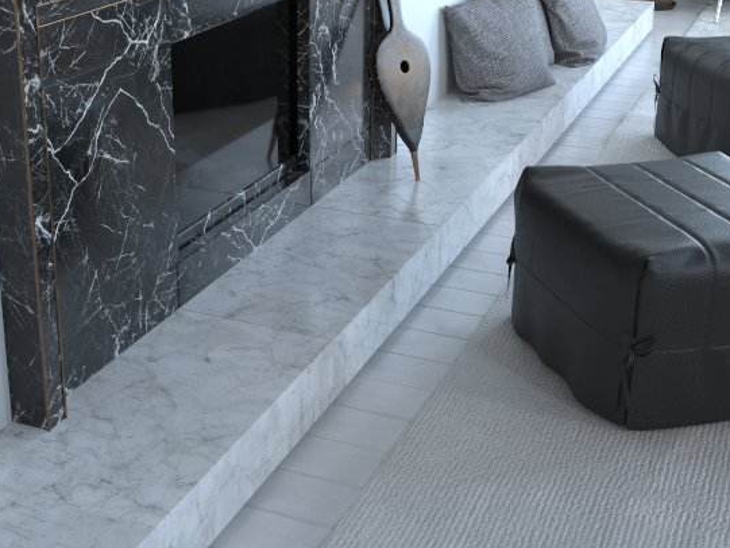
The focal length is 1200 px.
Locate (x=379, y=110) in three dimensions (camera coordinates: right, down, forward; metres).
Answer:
(0.04, -0.47, 3.37)

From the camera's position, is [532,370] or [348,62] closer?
[532,370]

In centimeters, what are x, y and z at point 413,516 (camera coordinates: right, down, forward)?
(8, 41, 211)

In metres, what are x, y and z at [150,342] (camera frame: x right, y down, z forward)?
(-0.42, 0.13, 2.36)

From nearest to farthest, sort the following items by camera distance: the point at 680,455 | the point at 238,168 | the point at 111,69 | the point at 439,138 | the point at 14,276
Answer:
1. the point at 14,276
2. the point at 111,69
3. the point at 680,455
4. the point at 238,168
5. the point at 439,138

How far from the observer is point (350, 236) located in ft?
9.44

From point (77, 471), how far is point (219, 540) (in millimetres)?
270

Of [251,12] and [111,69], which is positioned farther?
[251,12]

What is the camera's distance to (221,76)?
2591mm

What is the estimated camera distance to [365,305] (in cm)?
253

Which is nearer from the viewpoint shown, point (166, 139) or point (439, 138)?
point (166, 139)

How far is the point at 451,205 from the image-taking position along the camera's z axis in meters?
3.08

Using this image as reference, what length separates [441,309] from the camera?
113 inches

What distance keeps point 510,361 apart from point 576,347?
0.22m

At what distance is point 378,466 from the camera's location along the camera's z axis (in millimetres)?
2254

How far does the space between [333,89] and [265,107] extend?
1.03 feet

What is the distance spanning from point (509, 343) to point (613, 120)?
74.9 inches

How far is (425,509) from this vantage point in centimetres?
213

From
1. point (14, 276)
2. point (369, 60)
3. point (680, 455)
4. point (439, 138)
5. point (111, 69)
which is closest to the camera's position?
point (14, 276)

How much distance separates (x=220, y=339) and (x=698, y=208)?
39.4 inches

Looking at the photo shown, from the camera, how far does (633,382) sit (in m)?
2.32

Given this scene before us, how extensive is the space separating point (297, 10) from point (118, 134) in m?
0.85

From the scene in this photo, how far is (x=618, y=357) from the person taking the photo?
2.33 metres
